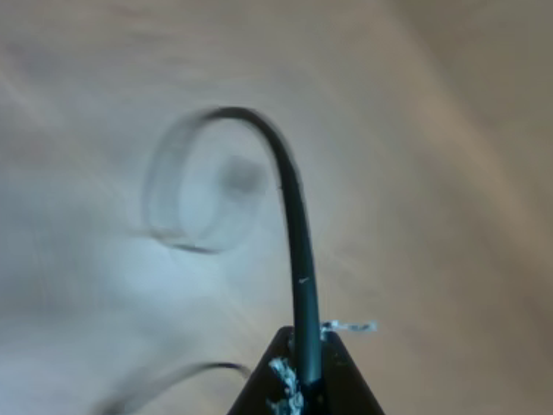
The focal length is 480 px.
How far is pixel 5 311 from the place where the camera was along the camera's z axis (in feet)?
1.350

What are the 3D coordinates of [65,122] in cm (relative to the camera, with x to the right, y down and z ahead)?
(-18.3, -7.5, 42.6)

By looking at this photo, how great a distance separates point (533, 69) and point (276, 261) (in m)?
0.357

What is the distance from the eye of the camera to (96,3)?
17.11 inches

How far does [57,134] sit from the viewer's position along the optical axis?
1.393 feet

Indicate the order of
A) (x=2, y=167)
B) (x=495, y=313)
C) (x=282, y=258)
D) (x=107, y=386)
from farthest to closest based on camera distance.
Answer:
(x=495, y=313), (x=282, y=258), (x=107, y=386), (x=2, y=167)

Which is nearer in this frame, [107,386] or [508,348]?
[107,386]

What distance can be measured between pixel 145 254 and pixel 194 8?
0.243 m

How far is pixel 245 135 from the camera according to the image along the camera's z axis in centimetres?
48.5

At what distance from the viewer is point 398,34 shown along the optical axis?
55.4 cm

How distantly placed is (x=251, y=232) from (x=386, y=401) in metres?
0.254

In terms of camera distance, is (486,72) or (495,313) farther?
(495,313)

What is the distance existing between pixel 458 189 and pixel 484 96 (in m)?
0.126

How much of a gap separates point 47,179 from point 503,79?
1.643 ft

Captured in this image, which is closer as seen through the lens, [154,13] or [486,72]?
[154,13]

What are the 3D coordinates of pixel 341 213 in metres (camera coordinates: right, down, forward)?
(0.072, 0.006, 0.524)

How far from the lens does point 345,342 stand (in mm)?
525

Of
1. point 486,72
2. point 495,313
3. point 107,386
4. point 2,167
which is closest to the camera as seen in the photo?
point 2,167

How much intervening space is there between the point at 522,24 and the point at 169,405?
1.712 feet

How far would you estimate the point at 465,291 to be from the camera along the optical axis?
0.589m

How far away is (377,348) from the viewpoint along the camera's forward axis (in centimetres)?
54.1

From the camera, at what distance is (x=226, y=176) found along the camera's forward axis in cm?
47.8

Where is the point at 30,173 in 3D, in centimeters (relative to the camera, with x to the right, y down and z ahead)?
(-20.7, -2.9, 41.7)
